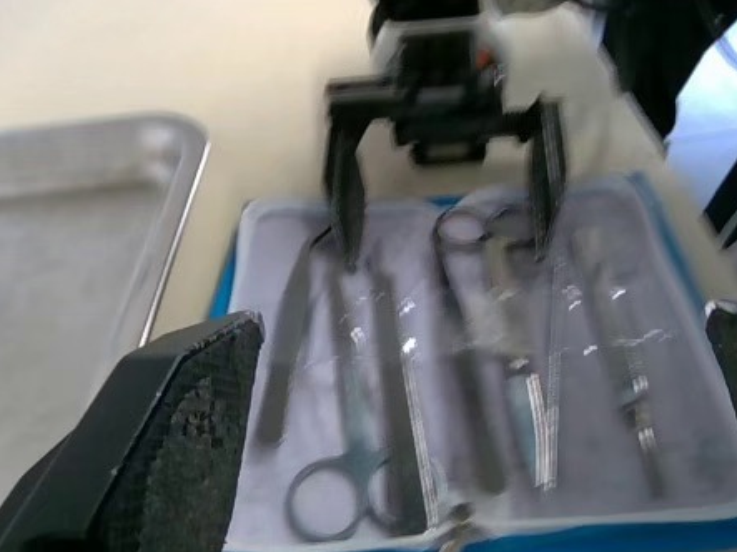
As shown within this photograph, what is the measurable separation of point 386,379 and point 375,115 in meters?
0.116

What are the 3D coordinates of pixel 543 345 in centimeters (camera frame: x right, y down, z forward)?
(6.2, 2.4, 22.6)

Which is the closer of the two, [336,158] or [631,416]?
[631,416]

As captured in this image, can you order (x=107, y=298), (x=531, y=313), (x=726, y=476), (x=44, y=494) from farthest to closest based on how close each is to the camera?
(x=107, y=298) > (x=531, y=313) > (x=726, y=476) > (x=44, y=494)

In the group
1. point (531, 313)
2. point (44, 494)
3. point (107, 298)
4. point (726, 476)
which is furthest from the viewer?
point (107, 298)

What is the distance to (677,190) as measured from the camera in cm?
27.0

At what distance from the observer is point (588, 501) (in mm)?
183

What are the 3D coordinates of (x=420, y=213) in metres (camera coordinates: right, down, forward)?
(0.024, -0.028, 0.291)

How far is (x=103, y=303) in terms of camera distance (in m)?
0.290

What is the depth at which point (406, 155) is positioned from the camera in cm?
32.5

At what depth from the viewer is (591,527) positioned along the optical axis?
175mm

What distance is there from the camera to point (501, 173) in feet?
0.996

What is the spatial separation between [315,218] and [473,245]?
7.5cm

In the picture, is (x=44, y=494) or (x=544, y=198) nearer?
(x=44, y=494)

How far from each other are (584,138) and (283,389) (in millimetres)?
190

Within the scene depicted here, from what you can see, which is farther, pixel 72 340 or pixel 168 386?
pixel 72 340

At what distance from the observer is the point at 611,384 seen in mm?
209

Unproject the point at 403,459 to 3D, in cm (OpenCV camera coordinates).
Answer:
(1.1, 5.7, 20.4)

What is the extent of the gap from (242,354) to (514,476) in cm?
12.5

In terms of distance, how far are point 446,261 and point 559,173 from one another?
0.190 ft

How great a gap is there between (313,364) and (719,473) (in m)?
0.137

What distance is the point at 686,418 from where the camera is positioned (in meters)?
0.196

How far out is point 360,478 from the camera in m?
0.203
